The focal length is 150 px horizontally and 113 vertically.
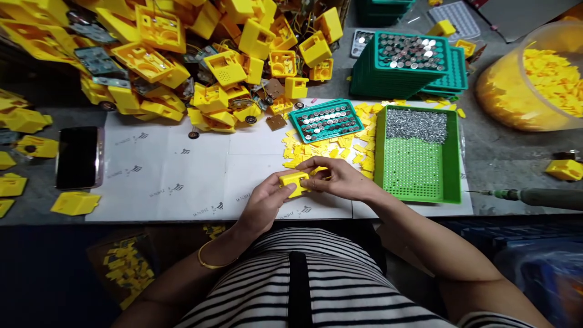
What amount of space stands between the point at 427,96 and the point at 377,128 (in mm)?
167

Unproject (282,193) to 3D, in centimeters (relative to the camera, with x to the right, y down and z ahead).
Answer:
(-1.7, 5.4, 20.5)

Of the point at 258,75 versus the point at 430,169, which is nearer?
the point at 258,75

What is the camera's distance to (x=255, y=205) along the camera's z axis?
19.4cm

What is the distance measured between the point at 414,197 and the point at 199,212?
1.395 ft

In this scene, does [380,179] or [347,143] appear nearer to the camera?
[380,179]

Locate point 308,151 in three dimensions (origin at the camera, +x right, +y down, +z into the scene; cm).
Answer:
(2.7, -3.4, 29.8)

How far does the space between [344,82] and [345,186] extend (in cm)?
32.1

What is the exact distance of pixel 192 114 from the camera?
26.4 cm

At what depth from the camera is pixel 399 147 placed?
0.998ft

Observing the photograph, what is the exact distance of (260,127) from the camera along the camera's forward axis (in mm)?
313

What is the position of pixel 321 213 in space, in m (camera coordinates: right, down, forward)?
(0.052, 0.130, 0.291)

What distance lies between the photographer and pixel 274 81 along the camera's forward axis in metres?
0.268

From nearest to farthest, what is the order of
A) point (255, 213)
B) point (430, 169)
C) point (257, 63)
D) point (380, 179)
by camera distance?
point (255, 213), point (257, 63), point (380, 179), point (430, 169)

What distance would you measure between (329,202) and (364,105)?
281 mm

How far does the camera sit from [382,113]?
30.0 cm

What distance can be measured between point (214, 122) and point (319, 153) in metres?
0.226

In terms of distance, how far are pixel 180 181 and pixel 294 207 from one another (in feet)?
0.782

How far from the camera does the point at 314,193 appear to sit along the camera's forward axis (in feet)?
0.973

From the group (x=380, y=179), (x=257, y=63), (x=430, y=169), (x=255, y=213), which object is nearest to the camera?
(x=255, y=213)

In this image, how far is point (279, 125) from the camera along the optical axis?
30.4 cm

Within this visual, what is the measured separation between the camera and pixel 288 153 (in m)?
0.301
